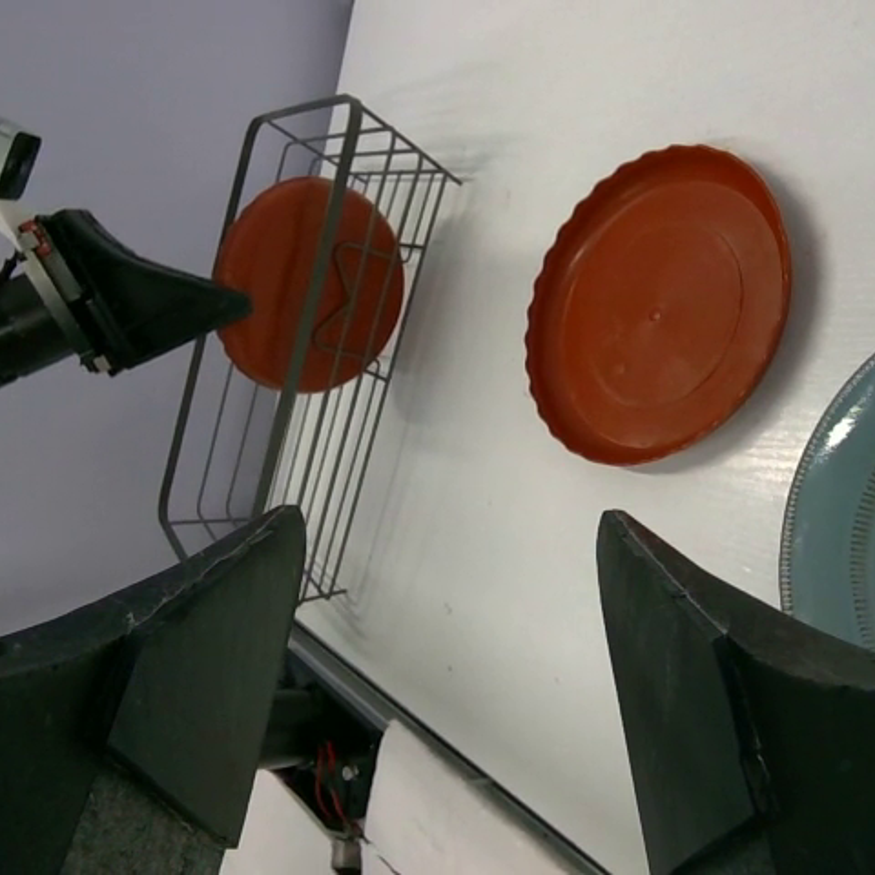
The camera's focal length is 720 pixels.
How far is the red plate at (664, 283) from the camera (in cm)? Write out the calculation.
True size ≈ 16.9 cm
Edge pixels: (585, 455), (733, 158)
Apparent size = √((733 - 585)² + (455 - 158)²) = 332 px
Distance from the camera = focal length · true size / apparent size = 720 · 16.9 / 332 = 36.7 cm
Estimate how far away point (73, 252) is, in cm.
42.1
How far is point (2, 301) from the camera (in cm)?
42.0
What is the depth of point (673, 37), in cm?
41.3
